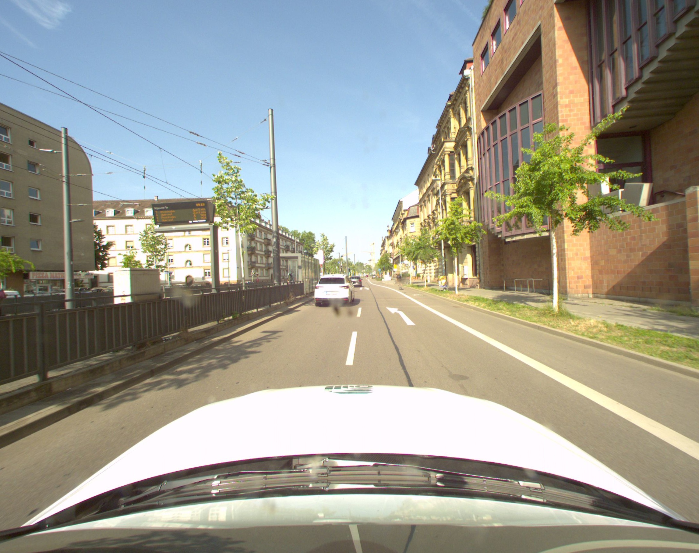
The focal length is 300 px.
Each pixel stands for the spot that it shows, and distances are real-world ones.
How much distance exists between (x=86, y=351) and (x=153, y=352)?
1.18 metres

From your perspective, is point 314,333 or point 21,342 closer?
point 21,342

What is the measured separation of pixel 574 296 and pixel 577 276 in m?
0.89

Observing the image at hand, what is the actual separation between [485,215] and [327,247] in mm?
16888

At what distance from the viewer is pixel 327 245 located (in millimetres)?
31216

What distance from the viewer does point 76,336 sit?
13.2ft

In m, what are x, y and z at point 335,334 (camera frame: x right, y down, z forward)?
(-0.38, 1.48, 7.65)

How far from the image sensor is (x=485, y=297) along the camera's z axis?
15138mm

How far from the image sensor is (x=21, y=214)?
29.5m

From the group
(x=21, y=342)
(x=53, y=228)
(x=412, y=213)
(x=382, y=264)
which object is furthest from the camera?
(x=382, y=264)

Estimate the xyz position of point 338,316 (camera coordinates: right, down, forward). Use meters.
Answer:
(-0.41, 1.46, 10.89)

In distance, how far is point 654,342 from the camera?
5784 mm

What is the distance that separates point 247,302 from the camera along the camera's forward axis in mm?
9852

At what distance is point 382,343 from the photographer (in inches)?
264

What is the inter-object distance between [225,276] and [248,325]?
5627 centimetres

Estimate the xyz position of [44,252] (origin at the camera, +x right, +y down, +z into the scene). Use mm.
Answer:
(-33266, -2608, 31576)

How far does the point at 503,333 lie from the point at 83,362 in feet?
27.8

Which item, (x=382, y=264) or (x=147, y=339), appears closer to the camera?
(x=147, y=339)

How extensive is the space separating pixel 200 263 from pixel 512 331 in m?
61.8

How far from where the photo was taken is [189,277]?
5955 cm

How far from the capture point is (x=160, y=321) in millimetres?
5695

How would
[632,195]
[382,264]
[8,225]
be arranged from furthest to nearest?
[382,264] > [8,225] > [632,195]

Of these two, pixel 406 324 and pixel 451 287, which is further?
pixel 451 287
